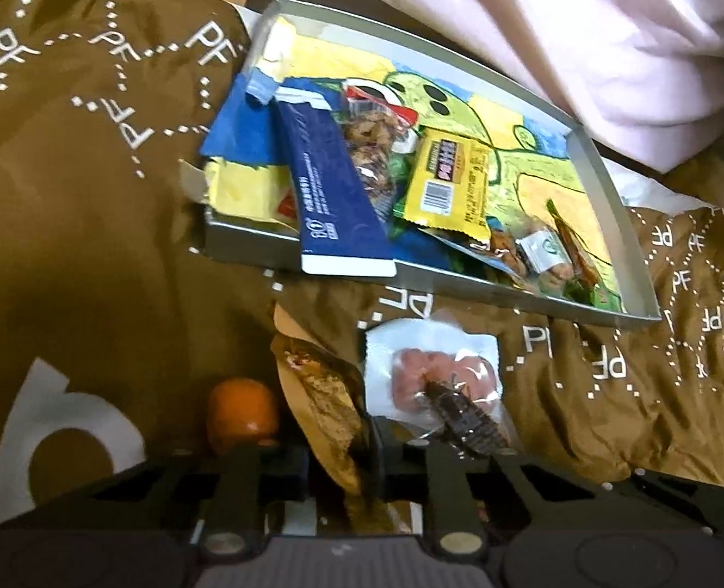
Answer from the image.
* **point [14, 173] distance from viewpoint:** 100 mm
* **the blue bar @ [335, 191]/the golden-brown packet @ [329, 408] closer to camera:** the golden-brown packet
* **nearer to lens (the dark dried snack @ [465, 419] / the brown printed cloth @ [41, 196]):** the brown printed cloth
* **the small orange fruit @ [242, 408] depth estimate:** 126 mm
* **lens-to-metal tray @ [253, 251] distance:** 183 mm
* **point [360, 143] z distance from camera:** 239 mm
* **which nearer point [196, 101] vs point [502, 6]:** point [196, 101]
